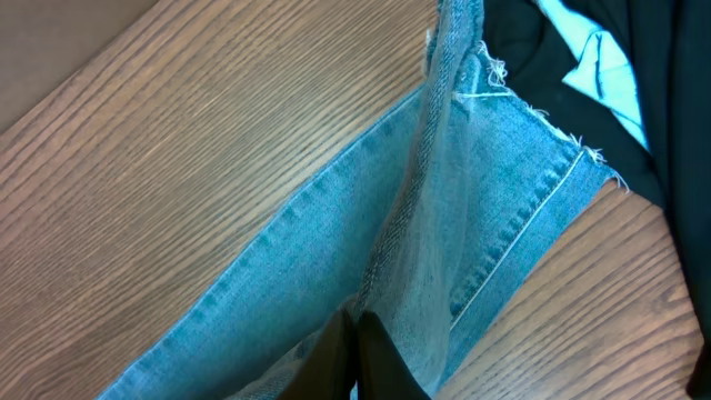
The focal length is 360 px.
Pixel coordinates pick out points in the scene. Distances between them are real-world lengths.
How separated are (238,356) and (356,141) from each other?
0.173m

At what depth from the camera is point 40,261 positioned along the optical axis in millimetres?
266

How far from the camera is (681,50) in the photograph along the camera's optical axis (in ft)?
0.660

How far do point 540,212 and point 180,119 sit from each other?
0.256 meters

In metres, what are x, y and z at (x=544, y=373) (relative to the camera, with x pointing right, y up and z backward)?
(0.129, -0.117, -0.239)

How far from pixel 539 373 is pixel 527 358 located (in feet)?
0.043

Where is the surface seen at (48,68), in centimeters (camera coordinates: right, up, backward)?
(-20.9, 9.0, -24.6)

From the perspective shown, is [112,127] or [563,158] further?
[112,127]

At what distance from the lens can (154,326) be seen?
0.853 feet

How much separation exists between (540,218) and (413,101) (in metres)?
0.114

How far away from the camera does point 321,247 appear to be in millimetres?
250

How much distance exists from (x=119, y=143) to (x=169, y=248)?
85 millimetres

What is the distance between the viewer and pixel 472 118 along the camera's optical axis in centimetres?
23.4

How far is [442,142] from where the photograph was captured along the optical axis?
230 millimetres

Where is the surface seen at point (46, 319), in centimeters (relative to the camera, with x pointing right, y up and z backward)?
(-22.8, -9.0, -26.6)

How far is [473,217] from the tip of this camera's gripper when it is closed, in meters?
0.165

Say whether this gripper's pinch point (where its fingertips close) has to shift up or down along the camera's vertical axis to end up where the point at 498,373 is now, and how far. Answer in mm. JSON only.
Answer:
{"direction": "down", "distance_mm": 84}

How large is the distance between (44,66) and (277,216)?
0.188 metres

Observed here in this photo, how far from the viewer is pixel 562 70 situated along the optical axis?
22.4 centimetres

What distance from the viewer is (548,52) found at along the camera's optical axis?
22.3cm

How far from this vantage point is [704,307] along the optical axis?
228 mm

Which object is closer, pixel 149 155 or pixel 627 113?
pixel 627 113

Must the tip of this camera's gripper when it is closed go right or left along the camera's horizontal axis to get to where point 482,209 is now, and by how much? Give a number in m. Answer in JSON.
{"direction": "right", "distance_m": 0.086}

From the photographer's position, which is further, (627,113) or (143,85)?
(143,85)

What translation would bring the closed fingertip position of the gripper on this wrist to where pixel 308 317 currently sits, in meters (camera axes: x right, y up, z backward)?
(-0.030, -0.048, -0.156)
